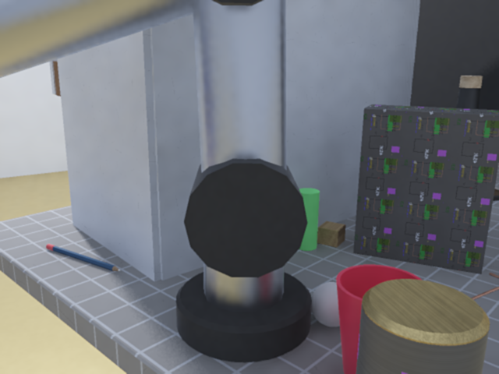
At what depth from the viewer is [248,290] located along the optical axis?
1.366 ft

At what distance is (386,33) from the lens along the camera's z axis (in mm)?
741

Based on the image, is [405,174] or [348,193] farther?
[348,193]

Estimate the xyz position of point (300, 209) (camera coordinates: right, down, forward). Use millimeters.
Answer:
(41, 18, 380)

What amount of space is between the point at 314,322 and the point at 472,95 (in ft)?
1.473

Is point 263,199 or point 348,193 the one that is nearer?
point 263,199

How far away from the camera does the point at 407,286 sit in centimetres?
31.2

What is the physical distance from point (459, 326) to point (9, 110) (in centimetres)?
403.6

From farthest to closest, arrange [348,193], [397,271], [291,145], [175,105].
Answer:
[348,193]
[291,145]
[175,105]
[397,271]

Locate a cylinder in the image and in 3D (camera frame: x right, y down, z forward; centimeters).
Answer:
[312, 218], at (8.4, 4.2, 63.3)

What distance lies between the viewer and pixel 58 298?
516 mm

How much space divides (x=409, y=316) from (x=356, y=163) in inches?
19.93

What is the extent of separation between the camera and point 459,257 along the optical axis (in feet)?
1.919

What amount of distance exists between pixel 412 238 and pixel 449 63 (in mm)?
468

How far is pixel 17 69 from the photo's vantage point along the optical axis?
413mm

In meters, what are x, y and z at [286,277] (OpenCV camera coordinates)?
(0.038, 0.094, 0.488)

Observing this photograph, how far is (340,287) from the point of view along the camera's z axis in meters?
0.368

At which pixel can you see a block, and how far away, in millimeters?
(331, 234), 656 millimeters

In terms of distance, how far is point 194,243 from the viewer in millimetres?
385
